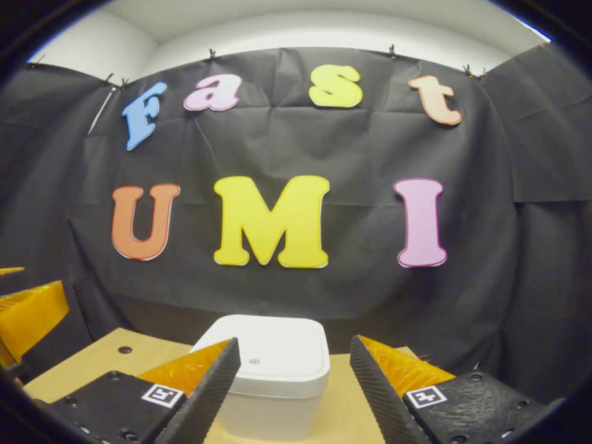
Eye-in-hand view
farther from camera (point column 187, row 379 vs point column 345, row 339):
point column 345, row 339
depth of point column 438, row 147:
24.6 inches
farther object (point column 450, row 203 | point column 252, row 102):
point column 252, row 102
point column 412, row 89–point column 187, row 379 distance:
39.4 inches
